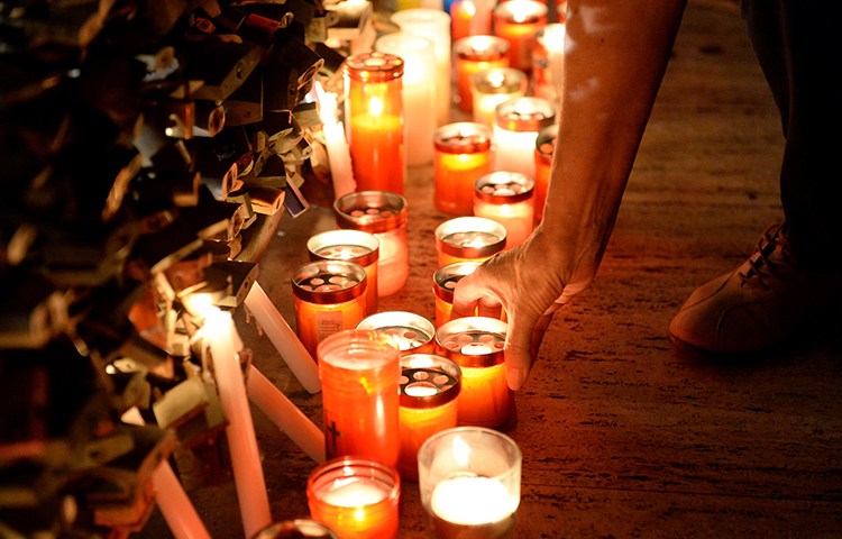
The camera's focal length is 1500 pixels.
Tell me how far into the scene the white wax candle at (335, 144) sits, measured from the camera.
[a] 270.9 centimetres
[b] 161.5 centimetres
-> b
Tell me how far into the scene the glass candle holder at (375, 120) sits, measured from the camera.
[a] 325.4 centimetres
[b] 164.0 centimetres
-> b
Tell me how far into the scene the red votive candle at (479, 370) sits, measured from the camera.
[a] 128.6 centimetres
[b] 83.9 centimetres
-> a
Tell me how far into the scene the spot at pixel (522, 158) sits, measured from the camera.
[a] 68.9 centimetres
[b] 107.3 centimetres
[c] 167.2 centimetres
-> c
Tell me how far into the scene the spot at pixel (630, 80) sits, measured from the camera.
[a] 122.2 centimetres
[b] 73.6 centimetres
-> a
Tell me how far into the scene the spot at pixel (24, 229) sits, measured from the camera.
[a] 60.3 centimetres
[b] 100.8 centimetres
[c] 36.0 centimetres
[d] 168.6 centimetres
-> b
